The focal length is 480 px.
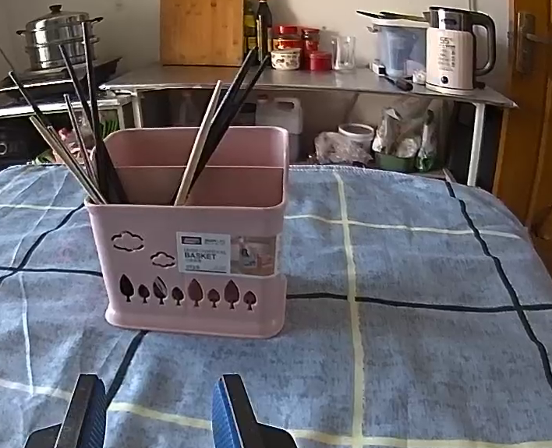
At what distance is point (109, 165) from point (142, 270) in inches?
3.44

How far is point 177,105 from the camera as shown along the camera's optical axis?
164.7 centimetres

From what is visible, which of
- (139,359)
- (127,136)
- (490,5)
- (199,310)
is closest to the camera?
(139,359)

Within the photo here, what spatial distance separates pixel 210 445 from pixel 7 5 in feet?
6.567

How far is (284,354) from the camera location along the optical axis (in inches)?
13.74

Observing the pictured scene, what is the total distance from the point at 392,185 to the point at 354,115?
1.166m

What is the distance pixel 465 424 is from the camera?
0.940ft

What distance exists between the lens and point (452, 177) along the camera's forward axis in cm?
159.6

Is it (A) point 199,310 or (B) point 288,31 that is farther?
(B) point 288,31

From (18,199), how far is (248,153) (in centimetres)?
39.1

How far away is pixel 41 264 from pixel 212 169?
227 millimetres

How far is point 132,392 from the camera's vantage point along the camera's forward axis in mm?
304

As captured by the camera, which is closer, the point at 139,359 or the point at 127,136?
the point at 139,359

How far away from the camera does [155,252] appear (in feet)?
1.132

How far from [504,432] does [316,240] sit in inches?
11.24

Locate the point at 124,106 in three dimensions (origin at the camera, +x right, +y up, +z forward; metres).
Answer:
(-0.432, 0.354, 1.339)

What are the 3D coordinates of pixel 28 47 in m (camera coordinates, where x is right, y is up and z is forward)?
(-0.800, 0.628, 1.398)

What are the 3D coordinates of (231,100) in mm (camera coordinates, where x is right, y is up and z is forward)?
(-29, 88, 334)

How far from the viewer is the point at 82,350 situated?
0.339 metres

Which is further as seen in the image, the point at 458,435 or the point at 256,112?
the point at 256,112

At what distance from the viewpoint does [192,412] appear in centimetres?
29.5

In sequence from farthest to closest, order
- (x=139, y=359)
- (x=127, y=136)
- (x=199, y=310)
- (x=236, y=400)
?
1. (x=127, y=136)
2. (x=199, y=310)
3. (x=139, y=359)
4. (x=236, y=400)

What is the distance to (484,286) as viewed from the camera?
0.437 metres
